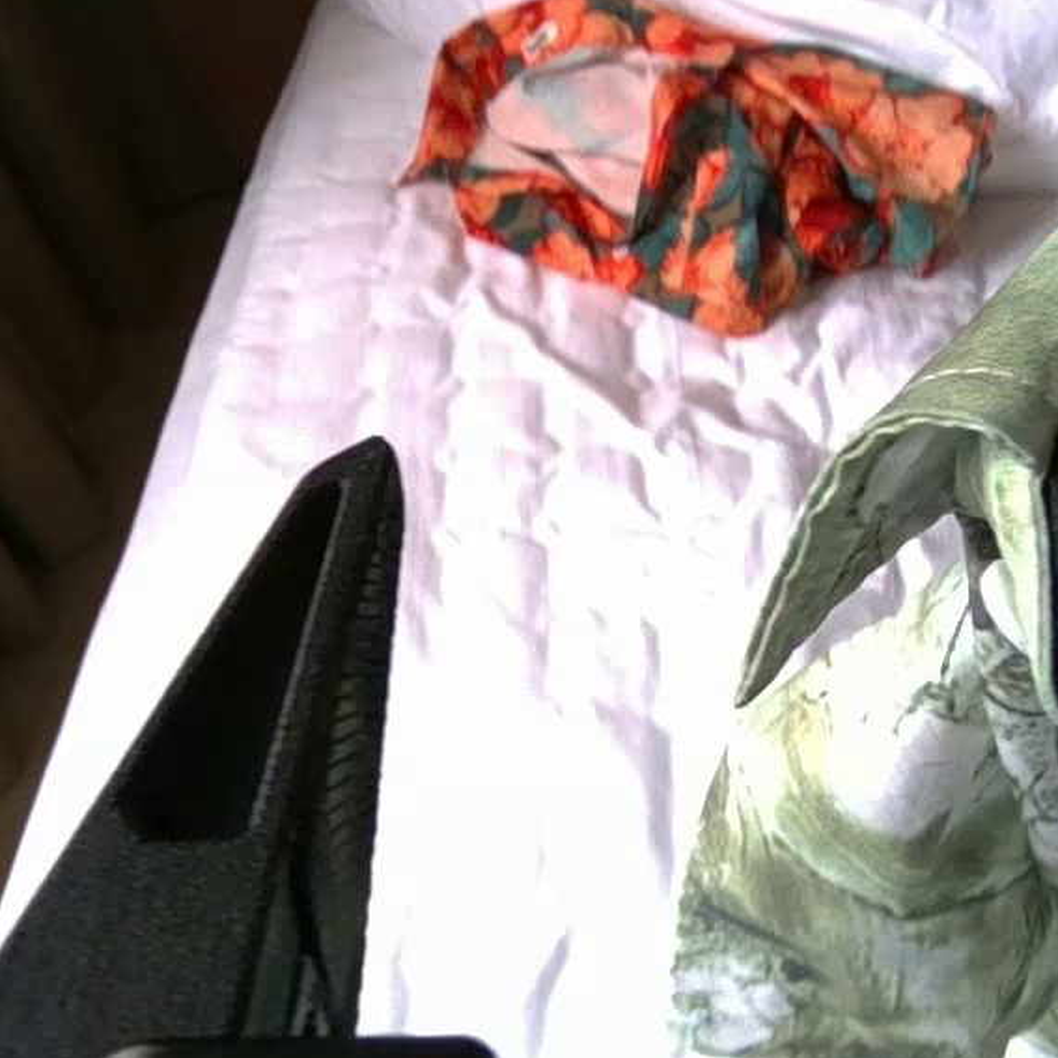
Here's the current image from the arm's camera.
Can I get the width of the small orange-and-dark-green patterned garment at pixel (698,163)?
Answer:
About 20 cm
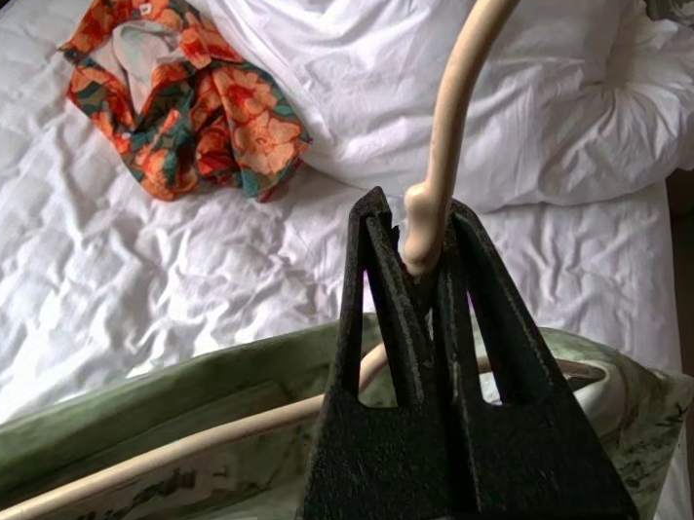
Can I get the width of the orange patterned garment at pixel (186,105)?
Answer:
About 23 cm
